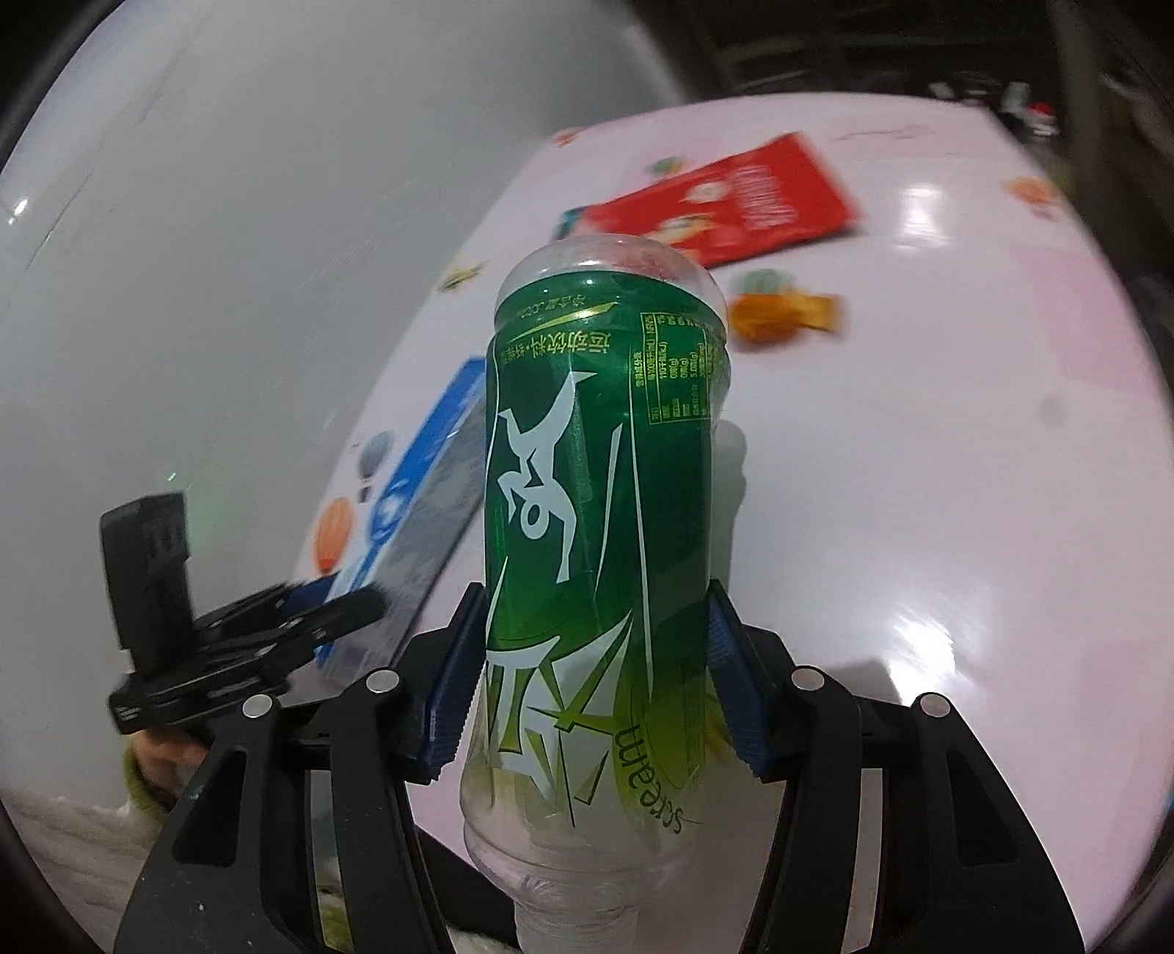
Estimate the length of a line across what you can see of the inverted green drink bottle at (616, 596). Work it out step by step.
True size ≈ 4.9 cm
Edge pixels: (487, 589), (707, 602)
Size in the image = √((707 - 487)² + (602 - 589)²) = 220 px
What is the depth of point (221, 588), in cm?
29.1
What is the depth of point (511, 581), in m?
0.09
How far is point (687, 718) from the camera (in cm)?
9.0
